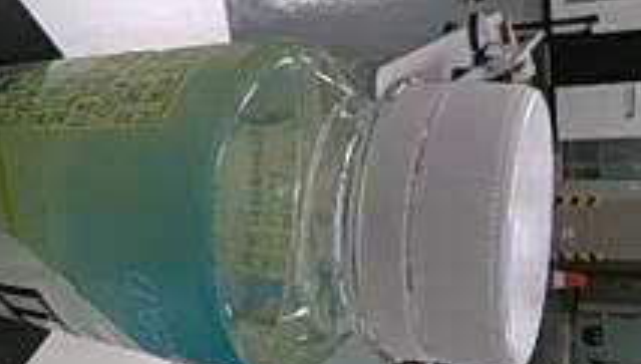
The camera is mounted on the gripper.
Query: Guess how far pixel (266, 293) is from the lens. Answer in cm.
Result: 9.8 centimeters
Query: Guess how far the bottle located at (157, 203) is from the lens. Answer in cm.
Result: 9.7 centimeters
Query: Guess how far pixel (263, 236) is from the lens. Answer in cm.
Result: 9.7 centimeters
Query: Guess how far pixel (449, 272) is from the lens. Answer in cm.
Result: 9.0 centimeters
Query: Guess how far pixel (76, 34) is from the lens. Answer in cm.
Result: 31.6 centimeters
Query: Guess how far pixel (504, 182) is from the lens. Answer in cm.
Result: 8.9 centimeters
